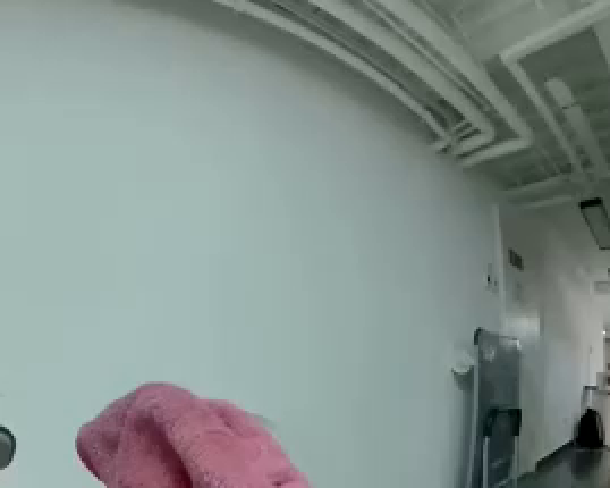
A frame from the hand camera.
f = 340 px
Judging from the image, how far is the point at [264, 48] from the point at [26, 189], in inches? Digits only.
47.8
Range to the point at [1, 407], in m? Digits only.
0.583
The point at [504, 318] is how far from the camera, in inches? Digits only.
96.3
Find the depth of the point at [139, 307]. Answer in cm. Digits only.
91.0
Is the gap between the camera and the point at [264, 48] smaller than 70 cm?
no
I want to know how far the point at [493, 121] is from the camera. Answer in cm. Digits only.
208.3
